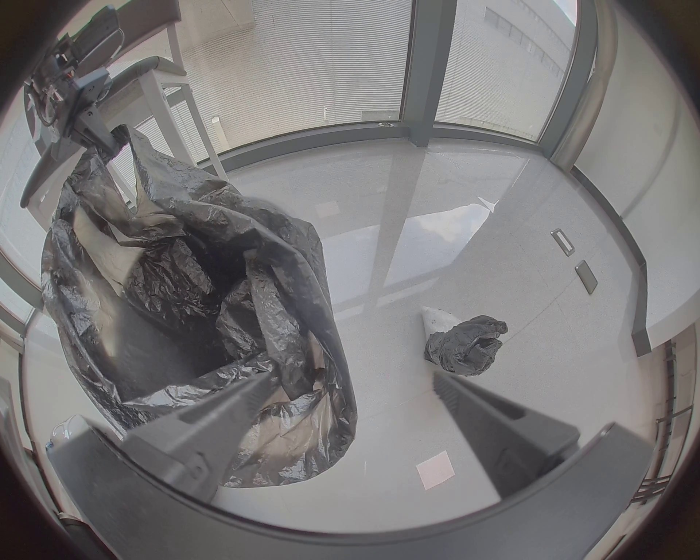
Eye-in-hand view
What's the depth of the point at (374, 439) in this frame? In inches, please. In camera coordinates, the point at (374, 439) has a depth of 10.5in.
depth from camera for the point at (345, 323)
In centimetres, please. From the viewpoint of this photo, the point at (345, 323) is 36.3cm away.
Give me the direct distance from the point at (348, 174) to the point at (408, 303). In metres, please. Measured point to point, the point at (348, 174) and the point at (408, 303) are 0.474m apart.
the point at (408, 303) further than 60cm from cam No.
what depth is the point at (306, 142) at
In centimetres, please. The range from the camera to the point at (306, 142) is 65.7cm.
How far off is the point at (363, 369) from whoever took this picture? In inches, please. The point at (363, 369) sits 12.8in from the camera.
